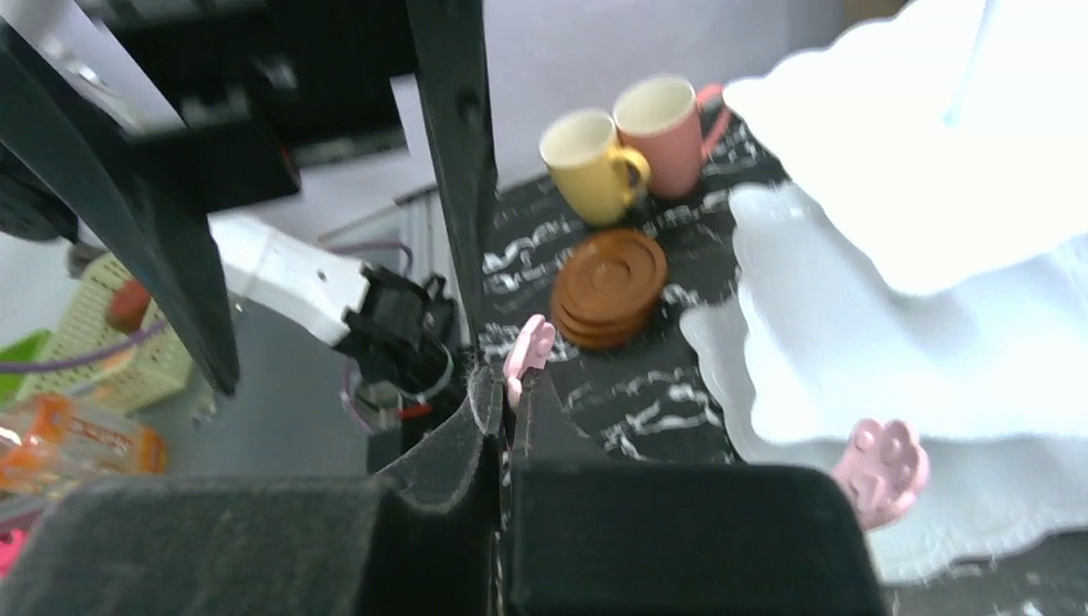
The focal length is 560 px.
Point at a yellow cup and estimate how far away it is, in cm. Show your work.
Position in the image: (590, 163)
Endpoints: (556, 119), (628, 207)
Apparent size = sqrt((628 - 556)^2 + (207 - 119)^2) = 114 px
Physical size ≈ 11.9 cm
Distance = focal length * physical size / apparent size = 560 * 11.9 / 114 = 58.5 cm
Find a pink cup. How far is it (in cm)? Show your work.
Position in the image: (658, 105)
Endpoints: (659, 76), (695, 186)
Apparent size = sqrt((695 - 659)^2 + (186 - 76)^2) = 116 px
Physical size ≈ 11.8 cm
Distance = focal length * physical size / apparent size = 560 * 11.8 / 116 = 57.0 cm
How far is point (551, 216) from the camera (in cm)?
66.7
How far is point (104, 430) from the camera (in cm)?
61.9
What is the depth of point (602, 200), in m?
0.59
